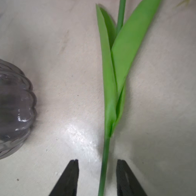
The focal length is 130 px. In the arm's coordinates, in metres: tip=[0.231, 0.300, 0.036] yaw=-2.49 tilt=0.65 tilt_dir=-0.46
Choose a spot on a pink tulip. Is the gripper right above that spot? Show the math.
Pink tulip: at (103, 172)
Where the gripper would land: (104, 159)
Gap right in the image ~ -0.001 m
Gap up in the image ~ -0.011 m
Image right, in the arm's axes = (cos(yaw), sin(yaw)) = (cos(-2.49), sin(-2.49)) = (-0.795, -0.606)
Image up, in the arm's axes = (-sin(yaw), cos(yaw)) = (0.606, -0.795)
Move = gap right * image right + gap up * image up = -0.001 * (-0.795, -0.606) + (-0.011) * (0.606, -0.795) = (-0.006, 0.009) m
Target = tip + move = (0.231, 0.300) + (-0.006, 0.009) = (0.225, 0.309) m
Distance to move = sqrt((-0.006)**2 + 0.009**2) = 0.011 m
Lined up (within 0.02 m)? 0.011 < 0.02, so yes
